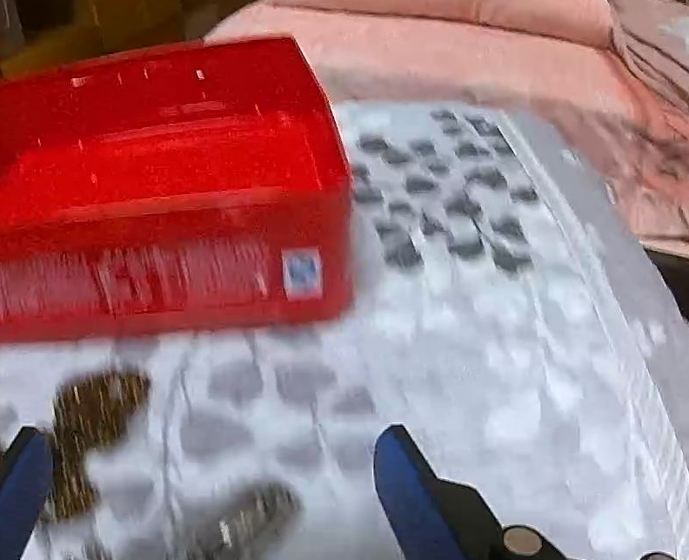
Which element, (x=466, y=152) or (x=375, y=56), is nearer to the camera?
(x=466, y=152)

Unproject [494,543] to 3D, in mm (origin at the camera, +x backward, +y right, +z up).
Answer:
(-80, 27, -43)

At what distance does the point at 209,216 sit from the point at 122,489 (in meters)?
0.105

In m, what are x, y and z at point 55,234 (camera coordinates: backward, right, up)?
(-0.182, -0.109, 0.018)

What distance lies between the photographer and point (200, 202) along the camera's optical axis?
7.40 inches

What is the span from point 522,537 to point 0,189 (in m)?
0.396

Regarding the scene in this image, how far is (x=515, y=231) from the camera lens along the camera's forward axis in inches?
11.62

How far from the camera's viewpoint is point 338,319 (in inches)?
9.36

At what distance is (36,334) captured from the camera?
0.697ft

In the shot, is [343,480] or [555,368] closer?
[343,480]

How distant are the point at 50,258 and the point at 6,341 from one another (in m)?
0.061

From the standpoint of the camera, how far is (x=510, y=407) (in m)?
0.205

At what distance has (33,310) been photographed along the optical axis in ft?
0.668

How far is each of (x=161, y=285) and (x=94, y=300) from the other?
0.102 feet

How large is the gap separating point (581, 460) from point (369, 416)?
8.7 cm

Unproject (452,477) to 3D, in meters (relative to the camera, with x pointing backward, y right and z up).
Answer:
(-0.181, 0.041, -0.069)

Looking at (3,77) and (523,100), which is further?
(3,77)

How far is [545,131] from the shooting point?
401 mm

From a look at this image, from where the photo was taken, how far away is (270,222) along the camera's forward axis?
0.197 meters

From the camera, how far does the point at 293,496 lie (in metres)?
0.173

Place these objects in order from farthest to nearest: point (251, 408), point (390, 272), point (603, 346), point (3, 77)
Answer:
point (3, 77) → point (390, 272) → point (603, 346) → point (251, 408)

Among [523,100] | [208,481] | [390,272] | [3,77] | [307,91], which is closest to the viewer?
[208,481]
